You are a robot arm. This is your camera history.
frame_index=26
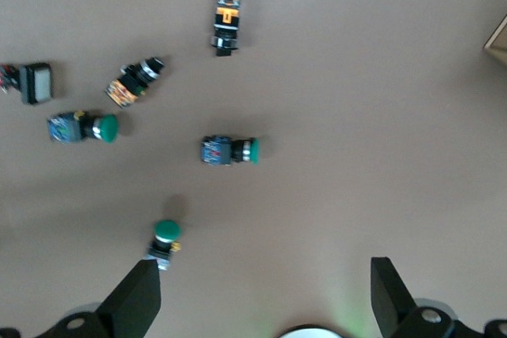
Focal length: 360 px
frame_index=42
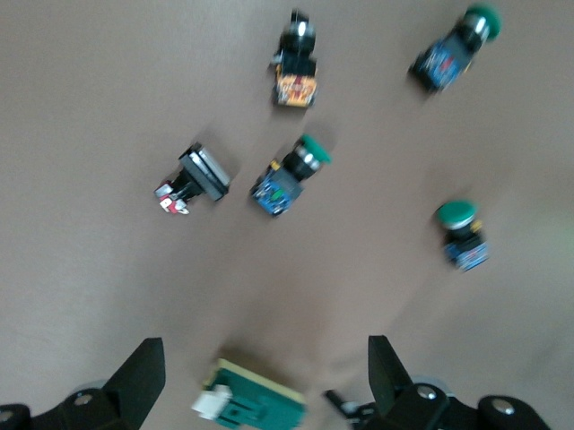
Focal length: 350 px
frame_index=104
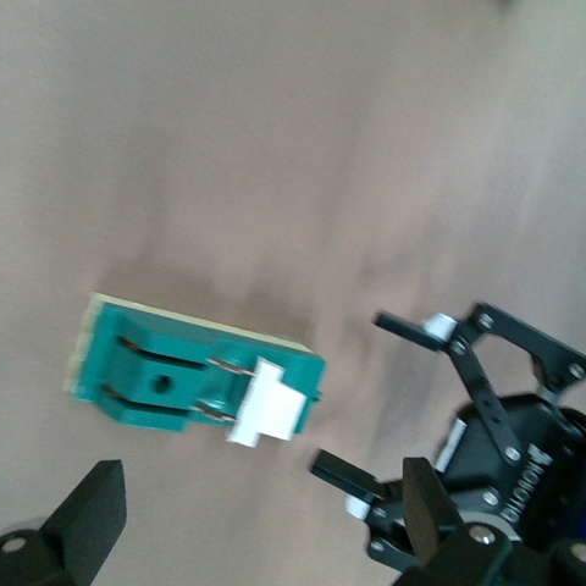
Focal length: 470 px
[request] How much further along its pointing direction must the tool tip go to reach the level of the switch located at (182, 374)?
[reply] 39 mm
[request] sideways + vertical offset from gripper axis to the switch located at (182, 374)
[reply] Left: 37 mm; up: 22 mm
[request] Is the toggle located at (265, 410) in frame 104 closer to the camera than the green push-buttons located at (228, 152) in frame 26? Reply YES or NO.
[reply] YES
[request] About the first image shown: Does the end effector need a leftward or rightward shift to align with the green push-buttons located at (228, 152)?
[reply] Left
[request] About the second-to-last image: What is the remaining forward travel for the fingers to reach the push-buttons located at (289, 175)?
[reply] 164 mm
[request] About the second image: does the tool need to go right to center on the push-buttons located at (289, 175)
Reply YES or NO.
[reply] YES
